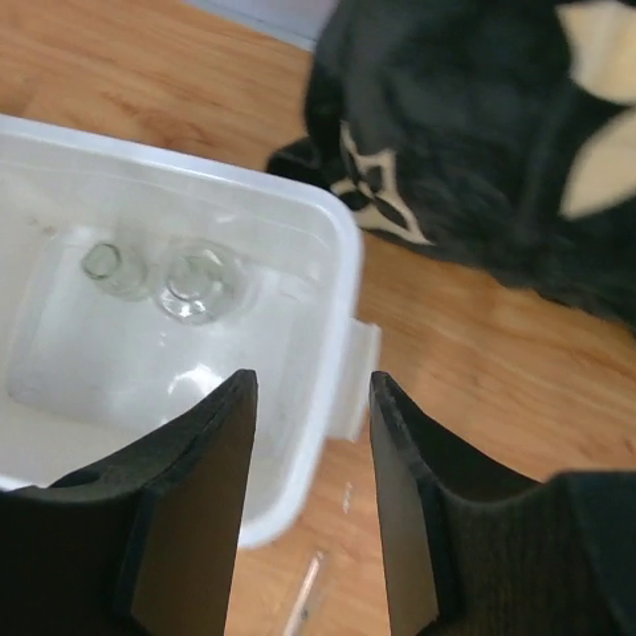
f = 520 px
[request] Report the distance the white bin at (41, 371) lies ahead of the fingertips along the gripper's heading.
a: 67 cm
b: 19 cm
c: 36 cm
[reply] b
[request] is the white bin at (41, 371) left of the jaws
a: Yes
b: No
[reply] a
